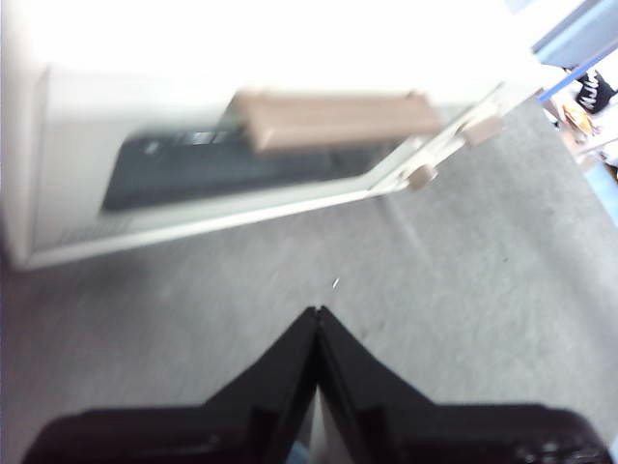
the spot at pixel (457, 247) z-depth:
21.1 inches.
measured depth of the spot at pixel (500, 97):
13.3 inches.
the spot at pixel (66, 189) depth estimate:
8.7 inches.
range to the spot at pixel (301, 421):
3.9 inches.
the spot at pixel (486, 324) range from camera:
19.9 inches.
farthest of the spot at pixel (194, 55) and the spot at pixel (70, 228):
The spot at pixel (70, 228).
